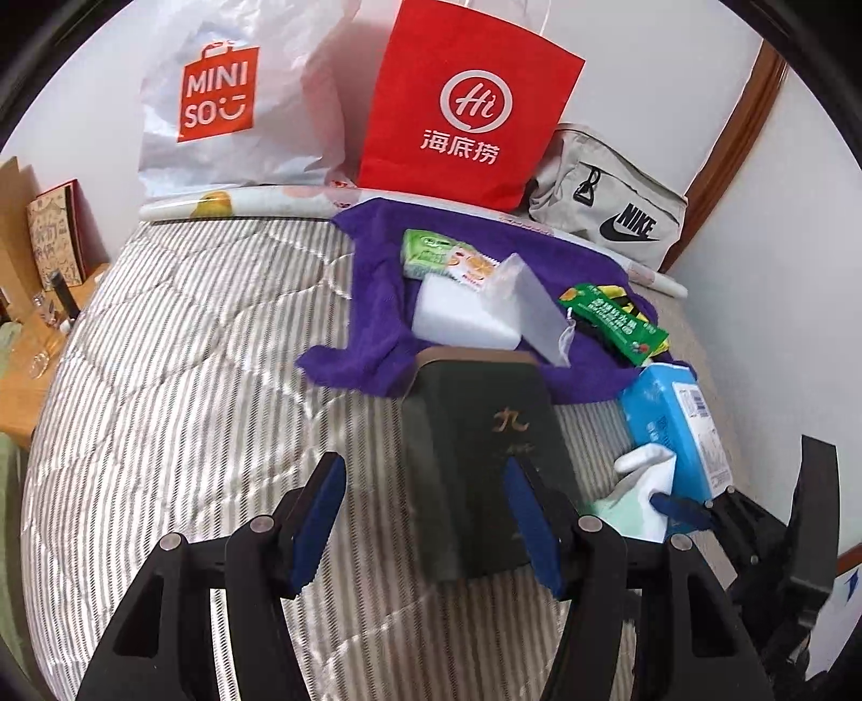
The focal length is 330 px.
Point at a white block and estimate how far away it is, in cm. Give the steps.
Position in the image: (463, 318)
Opposite edges: (416, 302), (521, 337)
Size in the image = √((521 - 416)² + (337 - 302)²) = 111 px
Real size ≈ 8.4 cm
Distance = focal length · real size / size in the image = 330 · 8.4 / 111 = 25.0 cm
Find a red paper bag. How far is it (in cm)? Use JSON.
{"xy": [463, 102], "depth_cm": 28.0}
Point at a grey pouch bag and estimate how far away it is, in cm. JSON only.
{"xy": [609, 215], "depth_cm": 40.1}
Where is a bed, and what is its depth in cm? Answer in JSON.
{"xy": [178, 345], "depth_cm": 19.8}
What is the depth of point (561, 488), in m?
0.15
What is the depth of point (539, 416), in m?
0.17
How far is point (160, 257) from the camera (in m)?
0.23
